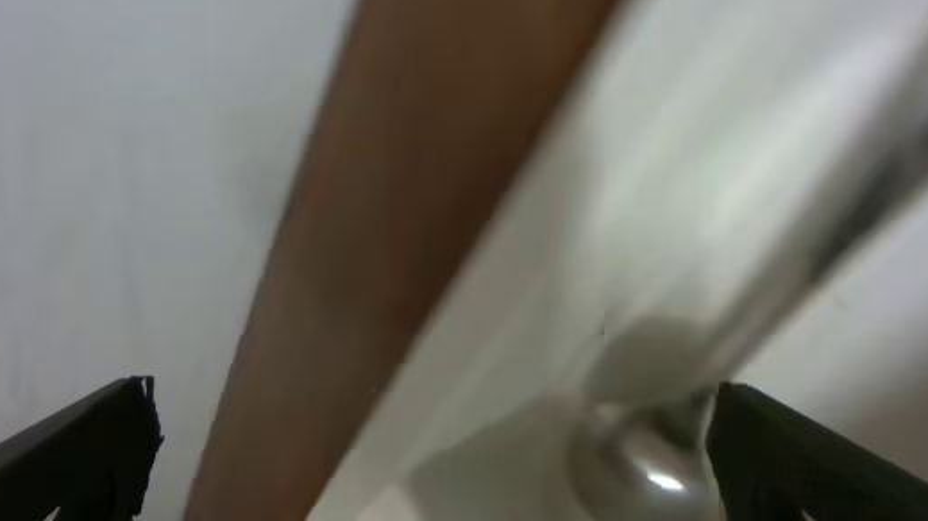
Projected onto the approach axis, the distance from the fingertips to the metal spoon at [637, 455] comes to 5.4 centimetres.
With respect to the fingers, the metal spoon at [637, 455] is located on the right.
